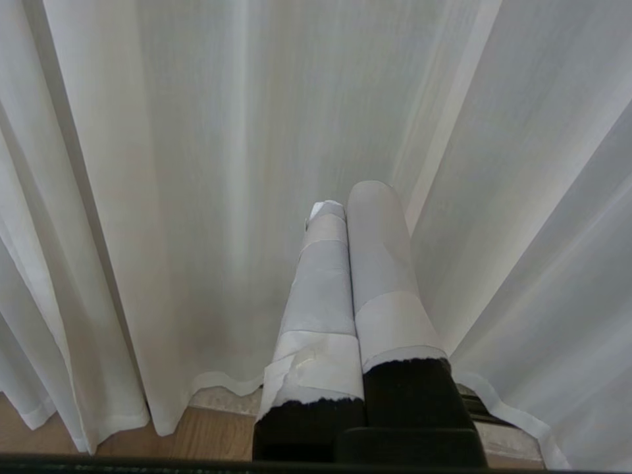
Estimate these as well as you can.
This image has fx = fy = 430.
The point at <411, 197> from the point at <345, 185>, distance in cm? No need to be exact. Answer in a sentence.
A string stretched from the point at <411, 197> to the point at <345, 185> would measure 9 cm.
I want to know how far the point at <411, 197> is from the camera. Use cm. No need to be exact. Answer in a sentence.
The z-distance from the camera to the point at <411, 197> is 54 cm.
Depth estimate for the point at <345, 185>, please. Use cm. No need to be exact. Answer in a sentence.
From where the picture was taken, the point at <345, 185> is about 56 cm away.
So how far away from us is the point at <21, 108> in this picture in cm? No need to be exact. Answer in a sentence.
The camera is separated from the point at <21, 108> by 47 cm.
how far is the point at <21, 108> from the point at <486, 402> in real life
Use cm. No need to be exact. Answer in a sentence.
The 3D distance between the point at <486, 402> and the point at <21, 108> comes to 108 cm.
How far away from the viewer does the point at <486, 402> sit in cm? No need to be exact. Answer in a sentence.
The point at <486, 402> is at a depth of 103 cm.
